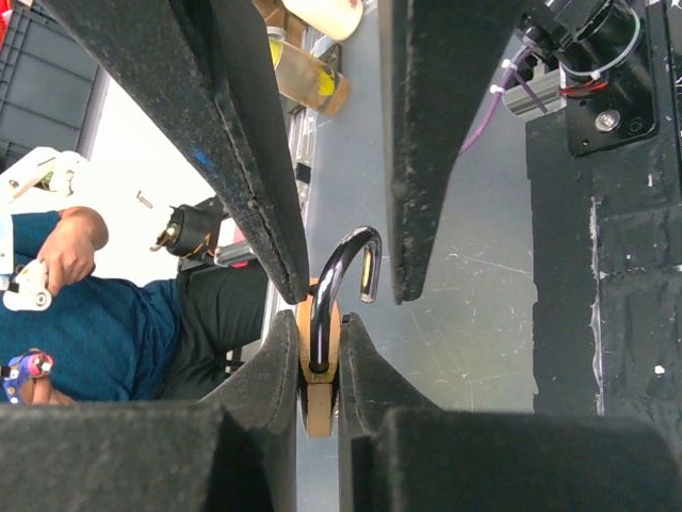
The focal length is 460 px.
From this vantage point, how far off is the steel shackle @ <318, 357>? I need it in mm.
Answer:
111 millimetres
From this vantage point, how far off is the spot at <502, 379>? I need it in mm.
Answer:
429 millimetres
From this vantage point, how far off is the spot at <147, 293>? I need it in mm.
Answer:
1015 millimetres
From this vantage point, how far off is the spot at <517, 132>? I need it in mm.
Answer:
484 millimetres
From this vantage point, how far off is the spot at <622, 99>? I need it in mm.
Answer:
404 millimetres
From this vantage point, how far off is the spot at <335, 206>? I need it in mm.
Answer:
703 millimetres
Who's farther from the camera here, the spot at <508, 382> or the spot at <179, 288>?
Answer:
the spot at <179, 288>
